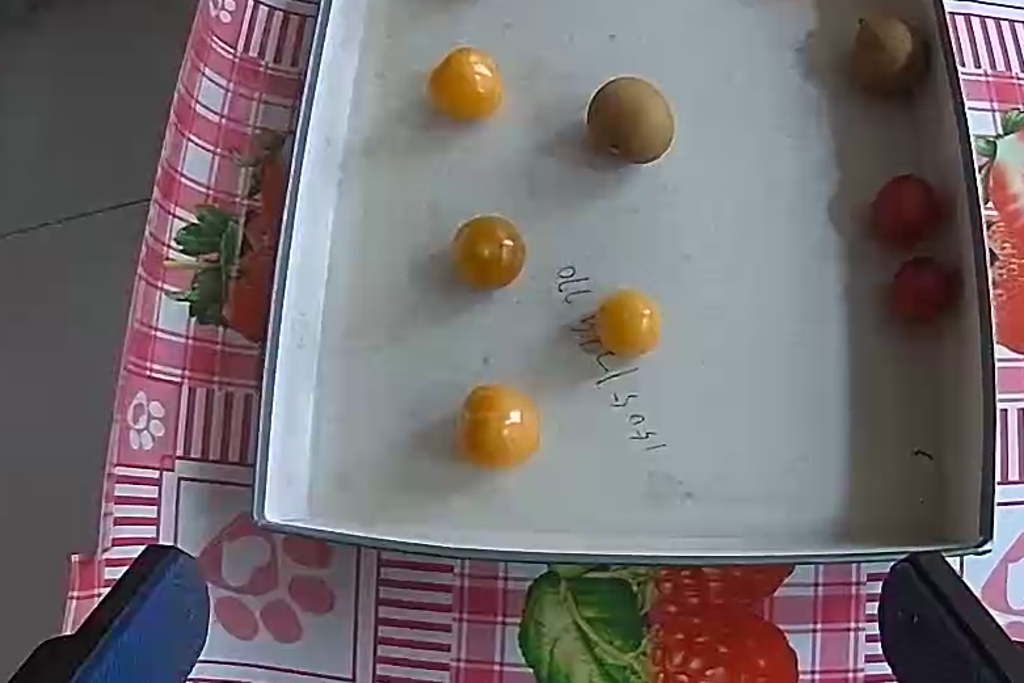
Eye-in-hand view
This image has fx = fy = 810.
* **width (the brown round fruit at (630, 119)):** 2.8 cm
* **the white shallow tray z distance from camera:** 23.3 cm
* **the brown round fruit at (630, 119) distance to camera:** 23.8 cm
